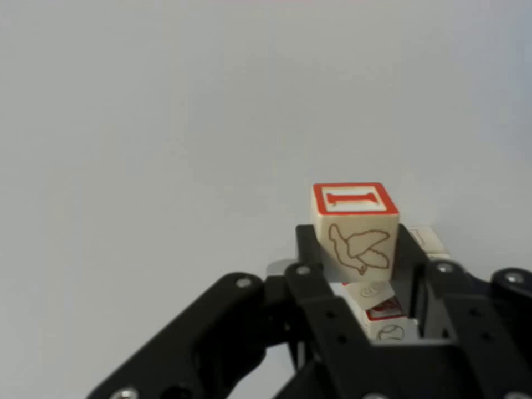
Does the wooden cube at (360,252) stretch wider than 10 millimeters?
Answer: Yes.
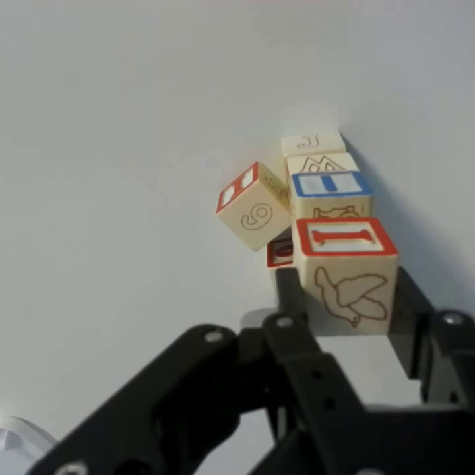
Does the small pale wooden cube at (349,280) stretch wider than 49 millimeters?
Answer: No.
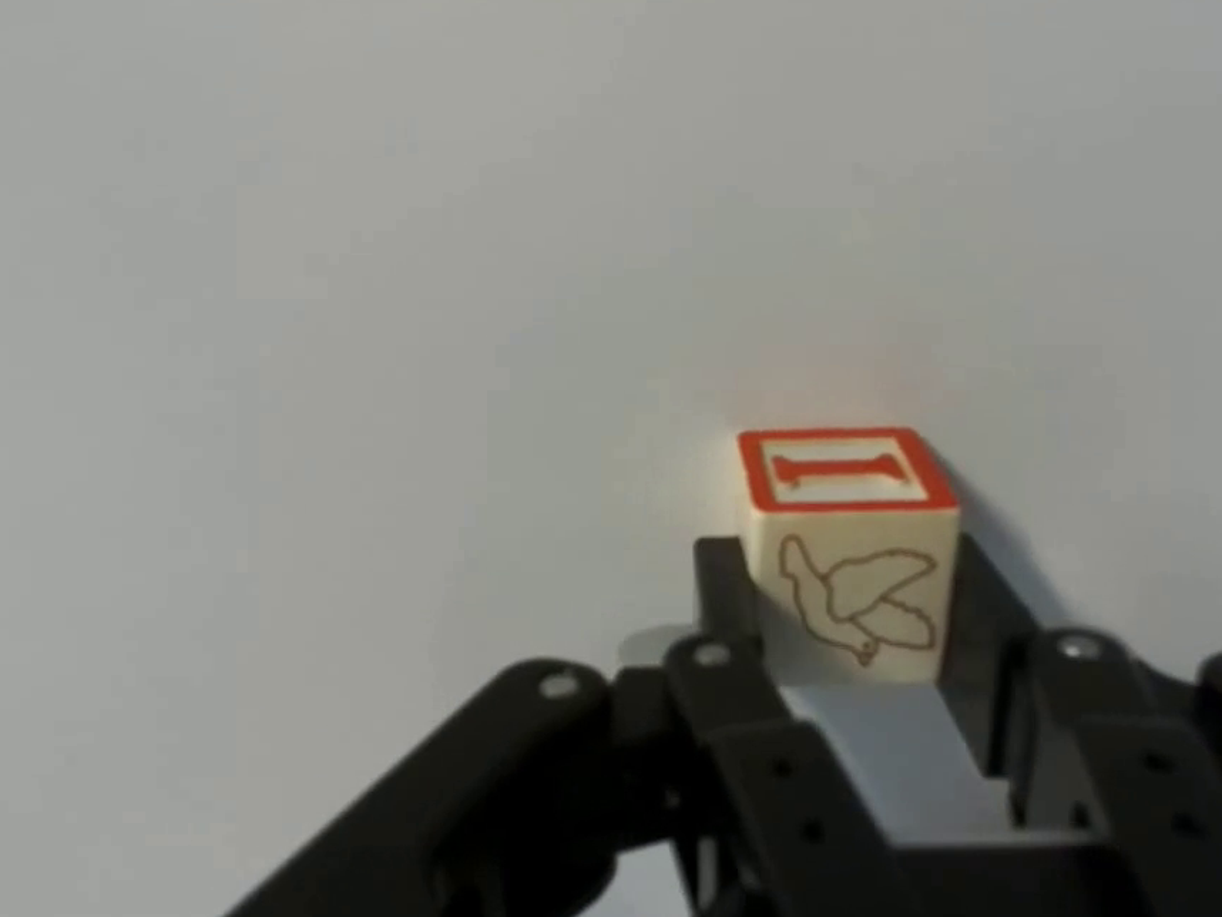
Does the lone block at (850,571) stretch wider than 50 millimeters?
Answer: No.
